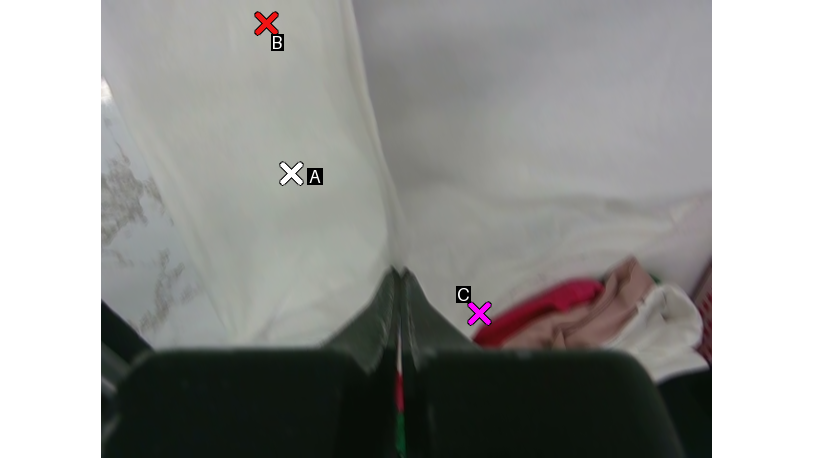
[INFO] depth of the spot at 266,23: 15 cm.
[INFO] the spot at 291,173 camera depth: 19 cm.
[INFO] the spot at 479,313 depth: 28 cm.
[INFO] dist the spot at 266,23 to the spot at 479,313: 23 cm.
